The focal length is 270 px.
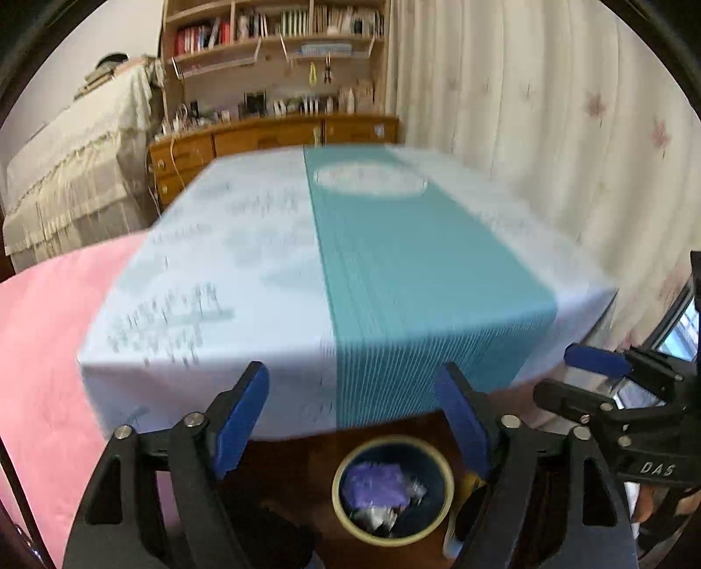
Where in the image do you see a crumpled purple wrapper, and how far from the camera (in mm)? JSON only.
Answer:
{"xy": [377, 484], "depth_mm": 477}

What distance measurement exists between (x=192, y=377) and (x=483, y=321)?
229 mm

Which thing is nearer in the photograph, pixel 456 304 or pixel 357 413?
pixel 456 304

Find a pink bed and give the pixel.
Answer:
(40, 333)

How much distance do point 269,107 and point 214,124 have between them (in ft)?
1.20

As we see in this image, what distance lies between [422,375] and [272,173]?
0.45 metres

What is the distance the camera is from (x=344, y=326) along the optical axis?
191 millimetres

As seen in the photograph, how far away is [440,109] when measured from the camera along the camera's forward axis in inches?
28.20

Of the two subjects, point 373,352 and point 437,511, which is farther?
point 437,511

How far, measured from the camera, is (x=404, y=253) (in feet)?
0.87

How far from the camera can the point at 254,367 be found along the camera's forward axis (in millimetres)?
105

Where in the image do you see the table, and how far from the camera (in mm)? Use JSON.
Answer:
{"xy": [272, 245], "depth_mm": 268}

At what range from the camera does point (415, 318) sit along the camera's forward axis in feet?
0.65

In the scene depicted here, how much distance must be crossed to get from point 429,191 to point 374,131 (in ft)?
2.80

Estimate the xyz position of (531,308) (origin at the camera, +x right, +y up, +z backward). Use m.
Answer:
(0.170, -0.012, -0.210)

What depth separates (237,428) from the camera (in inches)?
3.01

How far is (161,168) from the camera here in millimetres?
912

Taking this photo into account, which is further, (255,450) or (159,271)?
(255,450)

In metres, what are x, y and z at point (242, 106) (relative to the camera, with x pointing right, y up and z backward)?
(-0.606, 1.073, -1.153)

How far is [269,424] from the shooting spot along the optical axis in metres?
0.22
